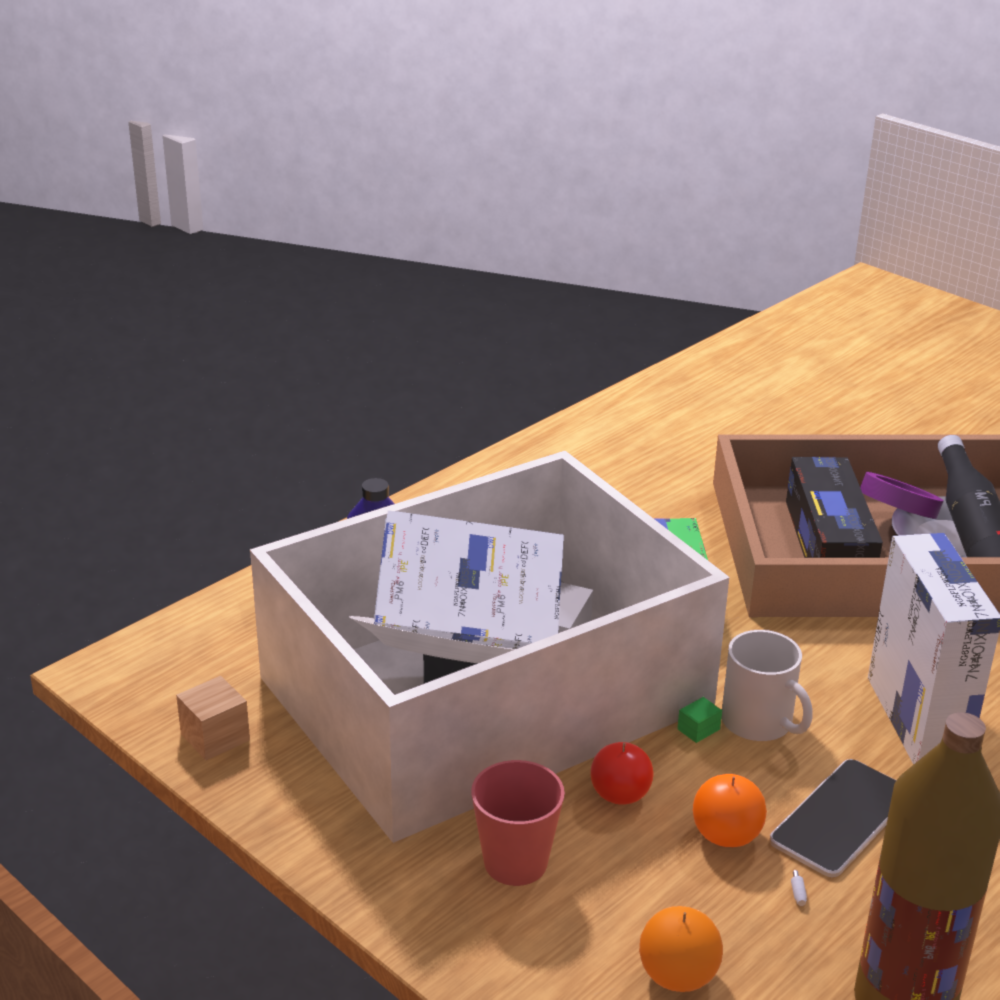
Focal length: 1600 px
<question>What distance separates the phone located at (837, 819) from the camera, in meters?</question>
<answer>It's 1.58 m away.</answer>
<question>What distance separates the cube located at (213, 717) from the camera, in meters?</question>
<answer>It's 1.63 m away.</answer>
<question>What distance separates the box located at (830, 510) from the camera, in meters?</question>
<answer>It's 1.94 m away.</answer>
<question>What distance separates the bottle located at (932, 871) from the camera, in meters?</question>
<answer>It's 1.26 m away.</answer>
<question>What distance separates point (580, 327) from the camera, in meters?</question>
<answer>It's 4.05 m away.</answer>
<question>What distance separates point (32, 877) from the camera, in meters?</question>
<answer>It's 2.42 m away.</answer>
